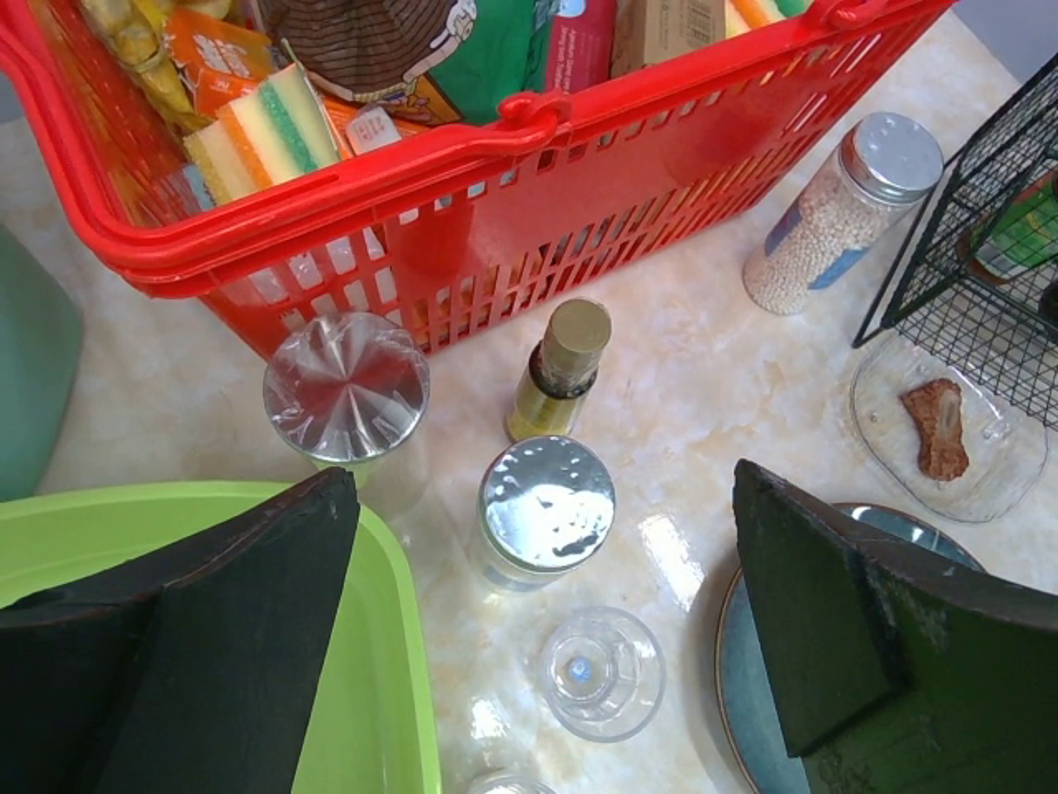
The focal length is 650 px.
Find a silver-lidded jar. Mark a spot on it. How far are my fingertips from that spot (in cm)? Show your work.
Where the fingertips would meet: at (541, 481), depth ≈ 14.9 cm
Silver-lidded jar: at (546, 497), depth ≈ 27.0 cm
Forward = object depth - fingertip depth = 27.0 - 14.9 = 12.1 cm
Right of the fingertips ≈ 0.3 cm
Down from the fingertips ≈ 2.2 cm
Distance = √(forward² + right² + down²) = √(12.1² + 0.3² + 2.2²) = 12.3 cm
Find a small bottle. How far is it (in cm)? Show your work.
Pixel: (556, 384)
Edge pixels: (530, 361), (591, 386)
Apparent size = √((591 - 530)² + (386 - 361)²) = 66 px
Physical size ≈ 3.4 cm
Distance = focal length · physical size / apparent size = 650 · 3.4 / 66 = 33.5 cm
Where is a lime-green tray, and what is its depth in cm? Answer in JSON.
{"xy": [372, 736], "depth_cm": 35.4}
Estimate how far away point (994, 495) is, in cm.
46.2
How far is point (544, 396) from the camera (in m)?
0.34
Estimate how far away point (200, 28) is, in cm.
38.4
